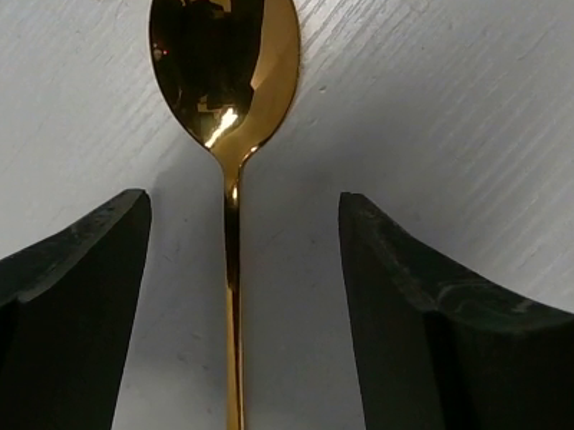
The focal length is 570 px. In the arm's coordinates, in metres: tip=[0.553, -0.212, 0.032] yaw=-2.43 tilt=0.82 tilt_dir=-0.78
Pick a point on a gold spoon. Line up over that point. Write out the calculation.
Gold spoon: at (223, 27)
Where the gripper would land: (246, 198)
Offset right in the picture: about -0.003 m
Offset up in the picture: about 0.045 m
Picture right, in the arm's axes = (cos(yaw), sin(yaw)) = (cos(-2.43), sin(-2.43)) = (-0.757, -0.653)
Picture up, in the arm's axes = (-sin(yaw), cos(yaw)) = (0.653, -0.757)
Move = offset right * picture right + offset up * picture up = -0.003 * (-0.757, -0.653) + 0.045 * (0.653, -0.757) = (0.032, -0.032) m
Goal = tip + move = (0.553, -0.212) + (0.032, -0.032) = (0.585, -0.244) m
Length of the move = sqrt(0.032^2 + (-0.032)^2) = 0.045 m
Lined up before the move (within 0.02 m)? 0.045 >= 0.02, so no
